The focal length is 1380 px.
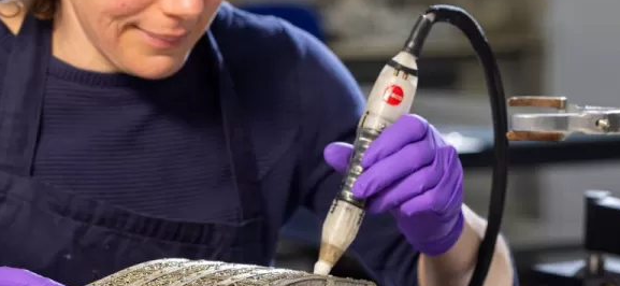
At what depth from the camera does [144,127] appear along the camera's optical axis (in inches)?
58.5

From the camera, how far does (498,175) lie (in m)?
1.29

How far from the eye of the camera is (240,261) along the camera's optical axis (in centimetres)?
149

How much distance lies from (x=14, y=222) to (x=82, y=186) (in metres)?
0.08

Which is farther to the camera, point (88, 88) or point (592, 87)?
point (592, 87)

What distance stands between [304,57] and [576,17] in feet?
11.5

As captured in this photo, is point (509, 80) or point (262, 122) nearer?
point (262, 122)

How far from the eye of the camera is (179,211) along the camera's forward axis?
1466 millimetres

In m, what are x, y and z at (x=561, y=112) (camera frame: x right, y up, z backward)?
(0.21, 0.03, -1.20)

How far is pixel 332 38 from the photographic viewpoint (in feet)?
16.4

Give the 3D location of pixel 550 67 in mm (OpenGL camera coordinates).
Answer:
(870, 274, -5086)

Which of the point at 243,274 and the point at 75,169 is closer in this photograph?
the point at 243,274

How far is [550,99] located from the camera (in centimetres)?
120

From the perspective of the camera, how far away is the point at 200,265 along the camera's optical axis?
1153 millimetres

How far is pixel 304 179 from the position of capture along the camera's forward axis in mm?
1585

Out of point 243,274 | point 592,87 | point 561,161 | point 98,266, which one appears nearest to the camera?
point 243,274

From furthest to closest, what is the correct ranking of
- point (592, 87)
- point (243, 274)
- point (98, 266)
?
point (592, 87) → point (98, 266) → point (243, 274)

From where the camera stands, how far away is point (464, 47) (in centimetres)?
514

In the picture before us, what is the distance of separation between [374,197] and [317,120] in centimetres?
33

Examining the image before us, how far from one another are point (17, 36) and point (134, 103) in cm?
15

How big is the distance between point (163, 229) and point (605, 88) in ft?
12.1

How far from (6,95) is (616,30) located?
3725 mm

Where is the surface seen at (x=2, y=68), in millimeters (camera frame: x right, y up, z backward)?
(-329, 80, -1458)
